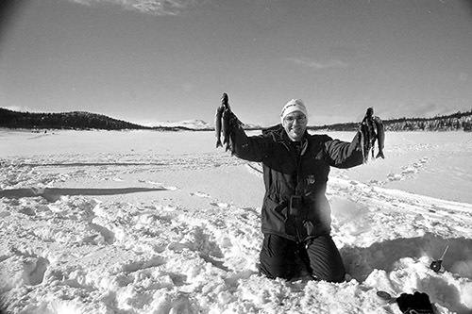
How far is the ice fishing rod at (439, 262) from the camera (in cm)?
257.4
